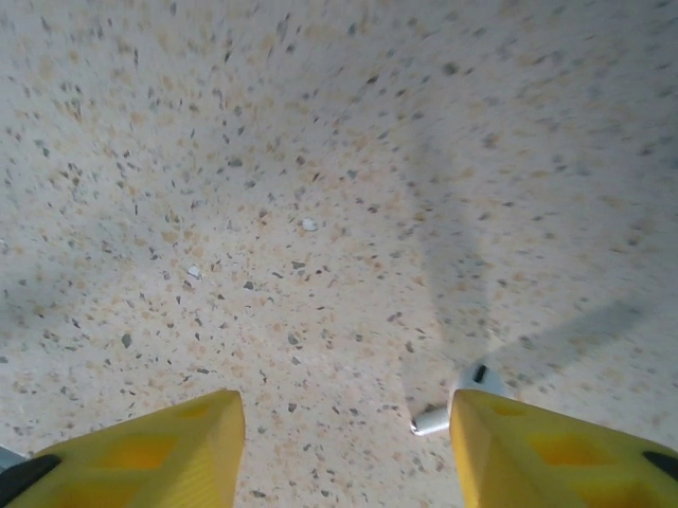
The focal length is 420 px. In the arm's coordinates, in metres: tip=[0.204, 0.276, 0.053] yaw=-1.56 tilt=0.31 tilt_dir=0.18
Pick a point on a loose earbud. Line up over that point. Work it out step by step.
Loose earbud: pixel (486, 382)
Spot straight below the gripper: (353, 342)
Error right in the picture: about 0.044 m
Error up in the picture: about -0.012 m
Picture right, in the arm's axes = (cos(yaw), sin(yaw)) = (cos(-1.56), sin(-1.56)) = (0.011, -1.000)
Picture up, in the arm's axes = (-sin(yaw), cos(yaw)) = (1.000, 0.011)
Move = error right * picture right + error up * picture up = 0.044 * (0.011, -1.000) + (-0.012) * (1.000, 0.011) = (-0.012, -0.044) m
New position = tip + move = (0.204, 0.276) + (-0.012, -0.044) = (0.192, 0.232) m
Length of the move = sqrt((-0.012)^2 + (-0.044)^2) = 0.046 m
Lined up to begin with (within 0.02 m)? 0.046 >= 0.02, so no
